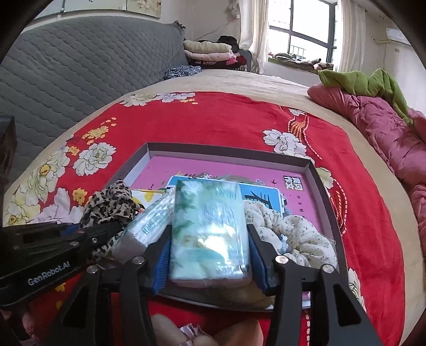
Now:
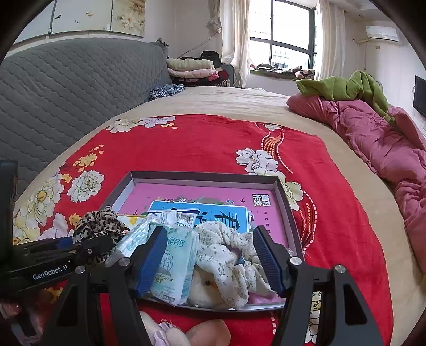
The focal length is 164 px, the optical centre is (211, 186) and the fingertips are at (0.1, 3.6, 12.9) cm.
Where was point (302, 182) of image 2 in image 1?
[331, 170]
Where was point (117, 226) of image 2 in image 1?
[131, 209]
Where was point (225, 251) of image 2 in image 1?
[274, 236]
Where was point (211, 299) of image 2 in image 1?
[247, 296]
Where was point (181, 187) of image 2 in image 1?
[204, 162]
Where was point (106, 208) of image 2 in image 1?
[117, 184]
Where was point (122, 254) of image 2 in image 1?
[135, 239]
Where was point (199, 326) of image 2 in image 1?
[231, 329]
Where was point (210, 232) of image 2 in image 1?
[252, 212]
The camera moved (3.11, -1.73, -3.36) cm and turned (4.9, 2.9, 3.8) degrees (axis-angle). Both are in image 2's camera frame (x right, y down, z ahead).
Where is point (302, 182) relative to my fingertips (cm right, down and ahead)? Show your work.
Match in image 1: (331, 170)
Lens distortion: too large to triangulate
Estimated depth ≈ 31.2 cm
Right of the camera ≈ 19.4 cm
Down from the camera ≈ -0.7 cm
From the fingertips = (right, down, depth) - fingertips = (19.4, -0.7, 31.2) - (0.1, 3.6, 12.9) = (19.3, -4.3, 18.3) cm
Is that point where the fingertips would close? no
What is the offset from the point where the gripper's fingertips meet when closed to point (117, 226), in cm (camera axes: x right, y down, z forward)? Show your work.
Match in image 1: (131, 209)
Lens distortion: too large to triangulate
Estimated depth ≈ 18.7 cm
Right of the camera ≈ -12.4 cm
Down from the camera ≈ 5.4 cm
From the fingertips = (right, down, depth) - fingertips = (-12.4, 5.4, 18.7) - (0.1, 3.6, 12.9) = (-12.5, 1.8, 5.8) cm
Is that point where the fingertips would close? no
